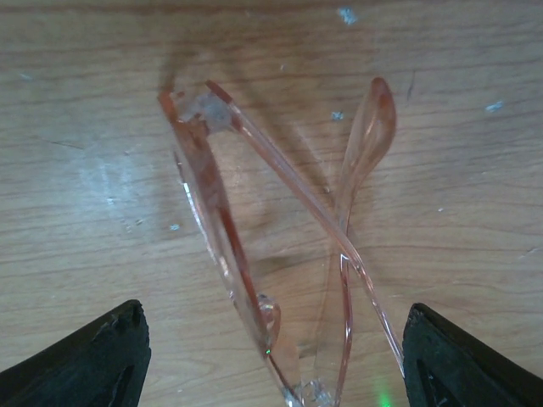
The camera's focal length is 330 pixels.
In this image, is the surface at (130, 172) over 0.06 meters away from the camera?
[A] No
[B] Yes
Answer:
B
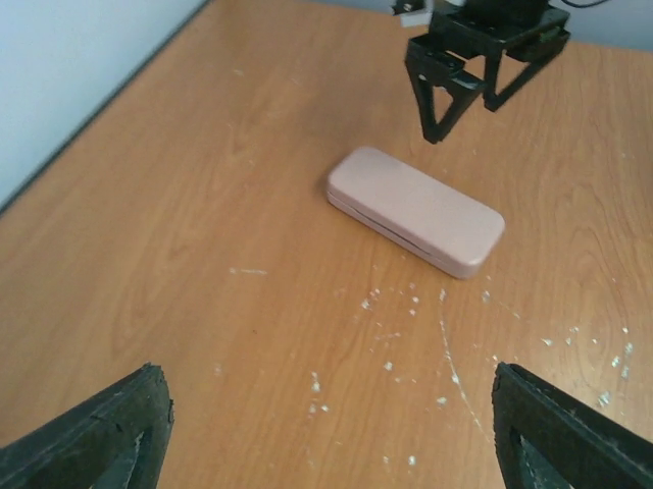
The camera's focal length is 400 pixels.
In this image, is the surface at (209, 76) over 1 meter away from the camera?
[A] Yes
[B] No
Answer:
B
